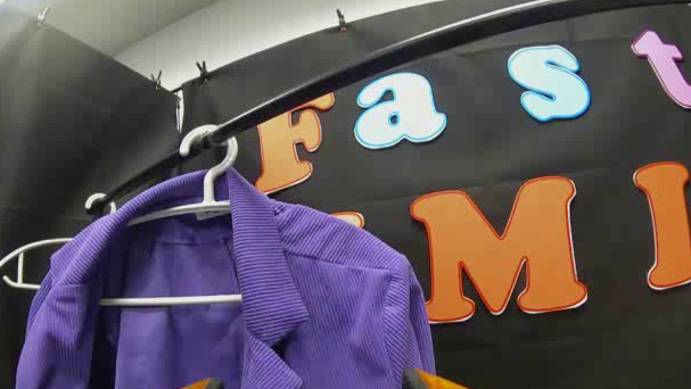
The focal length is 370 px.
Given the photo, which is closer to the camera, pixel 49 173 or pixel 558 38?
pixel 49 173

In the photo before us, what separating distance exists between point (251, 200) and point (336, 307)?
13.5 centimetres

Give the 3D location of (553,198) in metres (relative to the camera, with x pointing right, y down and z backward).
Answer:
(0.473, 0.000, -0.735)

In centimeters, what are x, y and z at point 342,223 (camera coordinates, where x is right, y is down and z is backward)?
(-0.3, 3.2, -35.8)

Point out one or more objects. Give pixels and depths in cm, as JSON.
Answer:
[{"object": "jacket", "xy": [313, 339], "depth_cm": 30.2}]

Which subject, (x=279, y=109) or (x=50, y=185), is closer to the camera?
(x=279, y=109)

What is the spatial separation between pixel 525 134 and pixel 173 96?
3.529 ft

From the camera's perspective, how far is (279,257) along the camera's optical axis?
30.8cm

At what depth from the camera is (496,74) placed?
903mm

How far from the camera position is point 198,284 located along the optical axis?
316 millimetres

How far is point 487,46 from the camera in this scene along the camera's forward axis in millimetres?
949

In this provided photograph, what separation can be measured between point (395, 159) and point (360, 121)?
0.163 metres

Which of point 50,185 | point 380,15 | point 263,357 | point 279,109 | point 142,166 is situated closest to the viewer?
point 263,357

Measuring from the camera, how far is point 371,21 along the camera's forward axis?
1.100m

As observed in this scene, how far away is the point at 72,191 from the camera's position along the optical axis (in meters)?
0.661

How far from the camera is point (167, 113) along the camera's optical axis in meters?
1.059

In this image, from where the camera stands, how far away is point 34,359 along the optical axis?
0.188 meters

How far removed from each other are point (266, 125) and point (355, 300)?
0.795 metres
